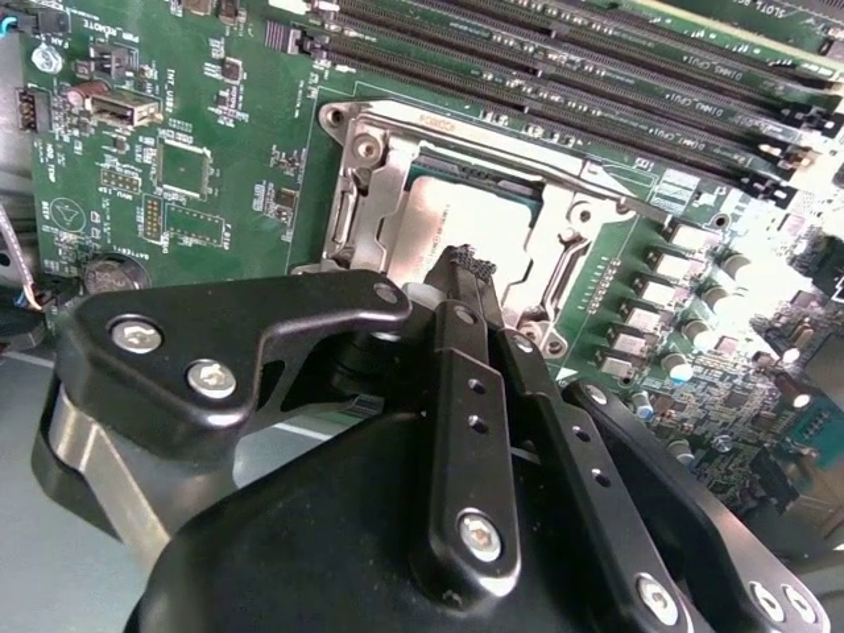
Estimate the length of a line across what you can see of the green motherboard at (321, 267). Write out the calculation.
True span ≈ 27.5 cm
Endpoints: (41, 267), (834, 267)
Apparent span = 834 - 41 = 793 px
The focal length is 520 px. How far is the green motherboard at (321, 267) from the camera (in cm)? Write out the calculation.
Depth = focal length * true span / apparent span = 520 * 27.5 / 793 = 18.0 cm
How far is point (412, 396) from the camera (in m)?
0.102
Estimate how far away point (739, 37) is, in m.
0.135
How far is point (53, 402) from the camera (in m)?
0.074
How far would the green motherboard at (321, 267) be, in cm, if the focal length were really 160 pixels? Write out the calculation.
Depth = focal length * true span / apparent span = 160 * 27.5 / 793 = 5.5 cm
